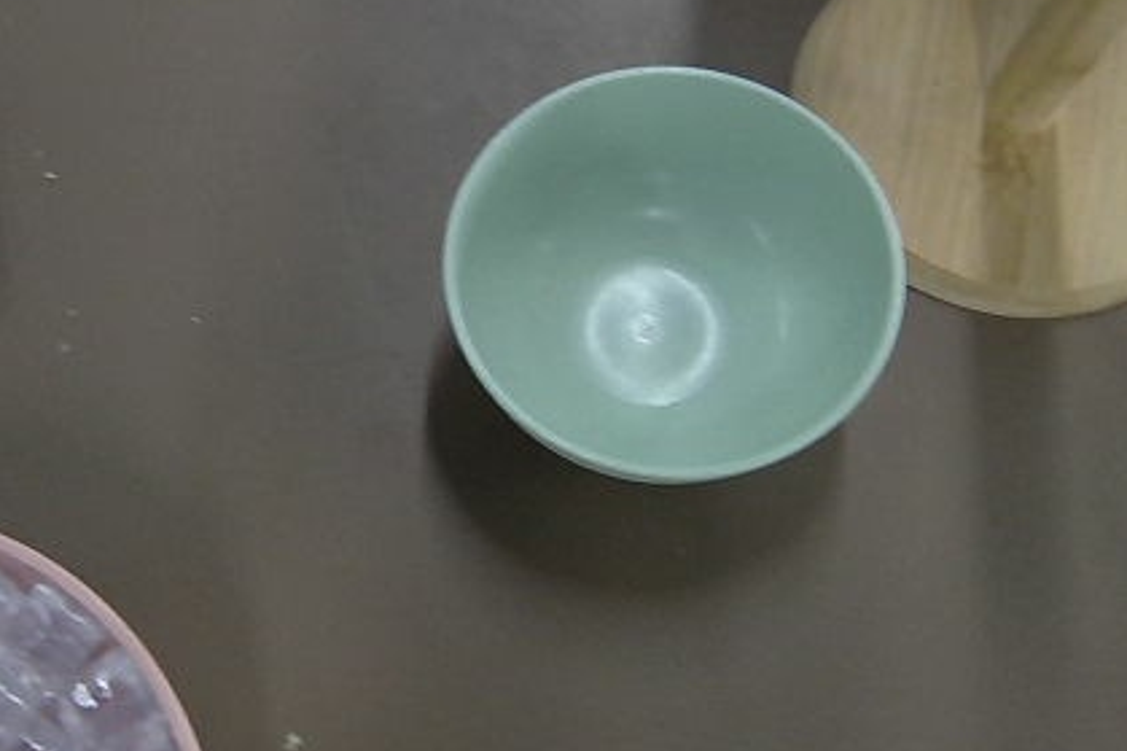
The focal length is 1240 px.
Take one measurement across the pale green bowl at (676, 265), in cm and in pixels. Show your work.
Physical span ≈ 13.5 cm
Edge pixels: (445, 274), (905, 274)
Span in the image = 905 - 445 = 460 px
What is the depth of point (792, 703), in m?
0.379
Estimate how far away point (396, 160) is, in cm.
44.7
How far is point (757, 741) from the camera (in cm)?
37.6
